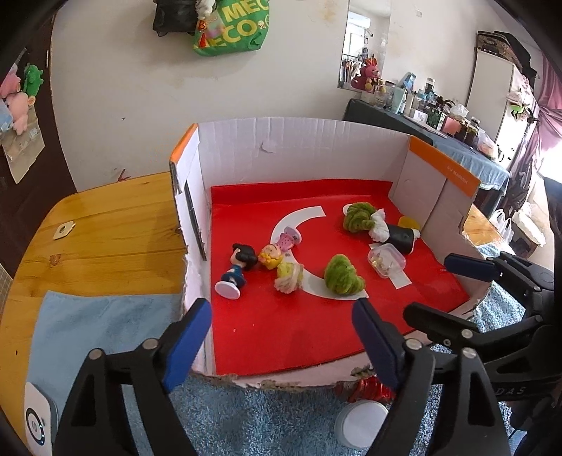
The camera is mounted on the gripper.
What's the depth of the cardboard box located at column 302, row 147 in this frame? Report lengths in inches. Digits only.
9.2
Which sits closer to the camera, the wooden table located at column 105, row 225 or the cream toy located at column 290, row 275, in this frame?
cream toy
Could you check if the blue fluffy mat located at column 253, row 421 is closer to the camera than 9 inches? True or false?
True
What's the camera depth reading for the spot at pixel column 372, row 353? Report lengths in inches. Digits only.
3.1
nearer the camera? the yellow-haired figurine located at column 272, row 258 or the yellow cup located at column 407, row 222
yellow-haired figurine
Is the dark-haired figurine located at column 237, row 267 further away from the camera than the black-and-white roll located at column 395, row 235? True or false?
False
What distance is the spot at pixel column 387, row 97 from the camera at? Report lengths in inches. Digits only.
34.6
